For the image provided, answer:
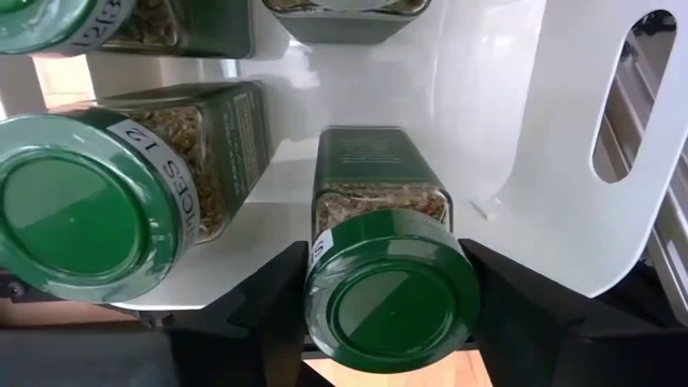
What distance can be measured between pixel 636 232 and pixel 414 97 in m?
0.107

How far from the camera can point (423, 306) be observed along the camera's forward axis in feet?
0.257

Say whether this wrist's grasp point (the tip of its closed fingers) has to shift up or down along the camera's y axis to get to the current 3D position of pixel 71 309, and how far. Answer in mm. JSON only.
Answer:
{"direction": "down", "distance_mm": 43}

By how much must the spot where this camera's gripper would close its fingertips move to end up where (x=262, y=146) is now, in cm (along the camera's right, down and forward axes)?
(-4.9, -4.2, 5.2)

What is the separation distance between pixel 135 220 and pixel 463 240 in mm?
84

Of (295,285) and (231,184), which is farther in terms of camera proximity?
(231,184)

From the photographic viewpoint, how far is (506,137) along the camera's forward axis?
0.183 metres

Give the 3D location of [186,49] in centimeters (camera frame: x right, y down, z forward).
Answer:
(-4.8, -4.4, 10.3)

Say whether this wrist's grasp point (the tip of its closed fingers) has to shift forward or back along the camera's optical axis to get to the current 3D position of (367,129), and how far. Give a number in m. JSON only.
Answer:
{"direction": "forward", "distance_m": 0.059}

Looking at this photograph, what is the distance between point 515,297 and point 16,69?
13.8 centimetres

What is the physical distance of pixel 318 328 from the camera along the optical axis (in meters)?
0.080

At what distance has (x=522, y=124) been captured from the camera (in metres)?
0.180

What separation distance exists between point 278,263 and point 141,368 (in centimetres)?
4.9

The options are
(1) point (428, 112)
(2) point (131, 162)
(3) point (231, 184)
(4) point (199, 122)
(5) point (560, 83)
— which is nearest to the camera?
(2) point (131, 162)

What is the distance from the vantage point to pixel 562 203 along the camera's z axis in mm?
151

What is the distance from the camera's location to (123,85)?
13.5 cm

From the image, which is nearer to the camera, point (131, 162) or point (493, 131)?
point (131, 162)

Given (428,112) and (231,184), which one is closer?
(231,184)

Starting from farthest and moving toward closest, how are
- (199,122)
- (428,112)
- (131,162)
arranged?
(428,112) → (199,122) → (131,162)

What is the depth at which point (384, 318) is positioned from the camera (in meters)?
0.079

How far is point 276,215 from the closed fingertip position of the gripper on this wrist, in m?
0.085

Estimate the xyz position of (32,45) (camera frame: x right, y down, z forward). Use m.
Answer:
(-0.058, -0.028, 0.063)

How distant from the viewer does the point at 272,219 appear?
6.92 inches

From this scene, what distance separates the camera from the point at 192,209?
0.085 m

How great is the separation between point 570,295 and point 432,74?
0.131 meters

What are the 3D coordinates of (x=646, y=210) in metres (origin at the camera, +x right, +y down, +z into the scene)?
(0.105, 0.005, 0.121)

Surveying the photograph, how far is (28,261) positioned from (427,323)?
92 millimetres
